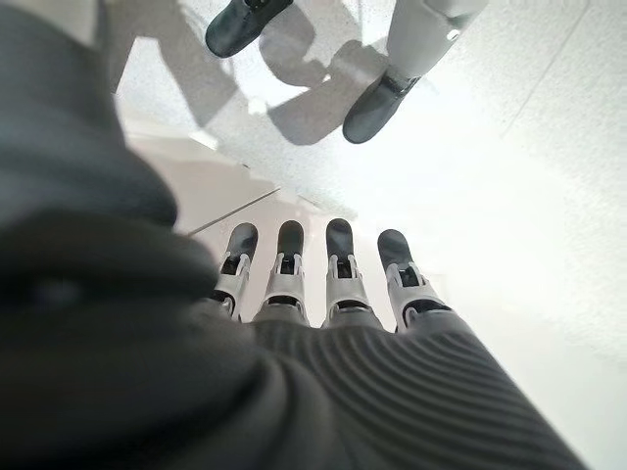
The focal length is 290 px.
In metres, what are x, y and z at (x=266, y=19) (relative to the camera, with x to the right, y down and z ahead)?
(-0.034, -0.337, 0.450)

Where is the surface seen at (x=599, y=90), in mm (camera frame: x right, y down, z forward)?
(460, -217, 416)

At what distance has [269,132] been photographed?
51.6 cm

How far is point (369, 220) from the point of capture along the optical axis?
20.68 inches

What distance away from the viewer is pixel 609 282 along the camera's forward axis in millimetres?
477

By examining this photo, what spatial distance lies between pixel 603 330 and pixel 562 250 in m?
0.17

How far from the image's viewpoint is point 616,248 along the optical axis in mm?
465

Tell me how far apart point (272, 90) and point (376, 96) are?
176 millimetres

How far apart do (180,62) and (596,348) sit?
35.04 inches

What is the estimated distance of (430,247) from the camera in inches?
20.41

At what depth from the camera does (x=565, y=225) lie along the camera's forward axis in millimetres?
475

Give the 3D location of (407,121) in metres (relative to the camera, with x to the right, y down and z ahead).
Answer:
(0.194, -0.189, 0.480)

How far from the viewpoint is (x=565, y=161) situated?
44.8cm

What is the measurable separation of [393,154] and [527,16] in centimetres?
26.3

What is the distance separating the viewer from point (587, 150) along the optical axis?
0.44m

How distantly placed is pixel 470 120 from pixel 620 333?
0.46 meters

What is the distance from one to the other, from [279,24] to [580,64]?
455 millimetres

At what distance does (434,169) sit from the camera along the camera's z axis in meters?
0.49
